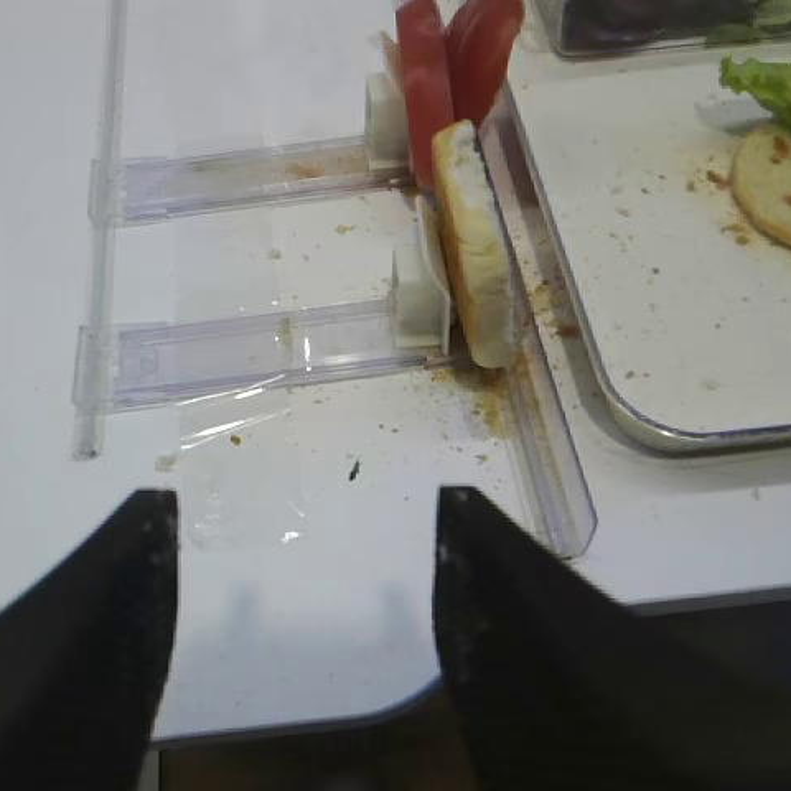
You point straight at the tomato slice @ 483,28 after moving 2.9 inches to the right and 2.9 inches up.
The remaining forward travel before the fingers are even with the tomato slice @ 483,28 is 9.5 inches.
